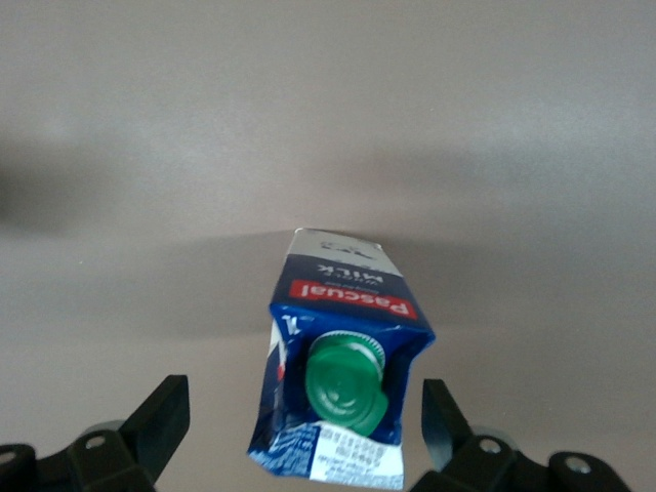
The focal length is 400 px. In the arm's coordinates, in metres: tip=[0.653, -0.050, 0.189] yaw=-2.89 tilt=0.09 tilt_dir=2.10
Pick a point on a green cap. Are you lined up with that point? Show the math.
Green cap: at (346, 397)
Where the gripper would land: (306, 400)
Offset right in the image ~ 0.017 m
Offset up in the image ~ 0.008 m
Image right, in the arm's axes = (cos(yaw), sin(yaw)) = (cos(-2.89), sin(-2.89)) = (-0.969, -0.249)
Image up, in the arm's axes = (-sin(yaw), cos(yaw)) = (0.249, -0.969)
Move = offset right * image right + offset up * image up = 0.017 * (-0.969, -0.249) + 0.008 * (0.249, -0.969) = (-0.014, -0.012) m
New position = tip + move = (0.653, -0.050) + (-0.014, -0.012) = (0.639, -0.062) m
Length of the move = sqrt((-0.014)**2 + (-0.012)**2) = 0.018 m
Lined up (within 0.02 m)? 0.018 < 0.02, so yes
